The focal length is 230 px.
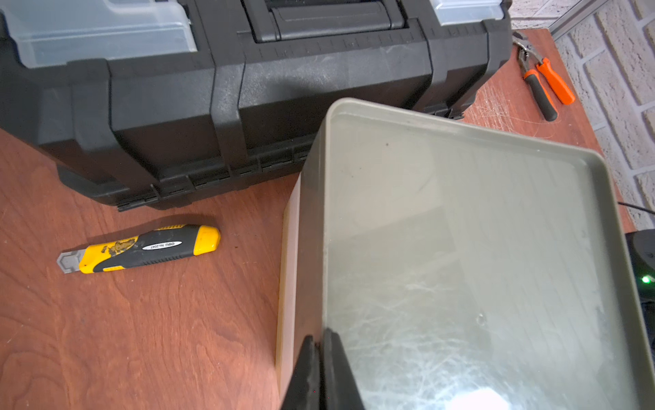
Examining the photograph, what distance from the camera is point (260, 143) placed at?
0.195m

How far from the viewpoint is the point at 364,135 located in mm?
146

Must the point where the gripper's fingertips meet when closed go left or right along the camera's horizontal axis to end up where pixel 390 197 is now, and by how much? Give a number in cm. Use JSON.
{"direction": "right", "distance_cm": 4.0}

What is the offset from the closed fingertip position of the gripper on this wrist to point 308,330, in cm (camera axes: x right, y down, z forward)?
(-0.6, -0.5, -0.2)

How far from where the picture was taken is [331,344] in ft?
0.257

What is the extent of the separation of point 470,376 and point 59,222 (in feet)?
1.278

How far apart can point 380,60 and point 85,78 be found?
17.8 cm

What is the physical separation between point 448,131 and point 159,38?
0.609 ft

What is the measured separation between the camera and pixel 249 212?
0.981 ft

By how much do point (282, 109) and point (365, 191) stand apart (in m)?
0.084

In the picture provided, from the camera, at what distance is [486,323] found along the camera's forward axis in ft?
0.406

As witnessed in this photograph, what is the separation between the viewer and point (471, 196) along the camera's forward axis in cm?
14.5

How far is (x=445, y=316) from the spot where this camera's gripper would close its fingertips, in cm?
6.9

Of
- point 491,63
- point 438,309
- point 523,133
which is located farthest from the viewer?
point 523,133

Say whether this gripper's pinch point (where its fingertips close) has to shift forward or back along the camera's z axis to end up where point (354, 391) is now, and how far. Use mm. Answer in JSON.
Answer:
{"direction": "back", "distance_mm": 32}

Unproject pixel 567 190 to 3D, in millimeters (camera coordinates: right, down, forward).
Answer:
(178, -14, 166)

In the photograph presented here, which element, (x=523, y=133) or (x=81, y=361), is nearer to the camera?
(x=81, y=361)

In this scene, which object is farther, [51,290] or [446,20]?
[51,290]

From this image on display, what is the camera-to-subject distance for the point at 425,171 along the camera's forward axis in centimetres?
14.5

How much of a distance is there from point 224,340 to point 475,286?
0.871 ft

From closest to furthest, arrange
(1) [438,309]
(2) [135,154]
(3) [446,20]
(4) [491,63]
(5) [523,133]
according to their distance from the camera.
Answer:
(1) [438,309] → (2) [135,154] → (3) [446,20] → (4) [491,63] → (5) [523,133]

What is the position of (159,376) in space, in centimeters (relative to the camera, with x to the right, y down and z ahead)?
(-17.7, 16.8, 24.8)

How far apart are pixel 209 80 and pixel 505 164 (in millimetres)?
201

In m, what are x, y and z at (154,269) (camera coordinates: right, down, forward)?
(-0.193, 0.062, 0.263)

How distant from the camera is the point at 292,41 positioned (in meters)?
0.151

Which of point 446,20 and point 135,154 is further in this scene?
point 446,20

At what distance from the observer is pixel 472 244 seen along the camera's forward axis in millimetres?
135
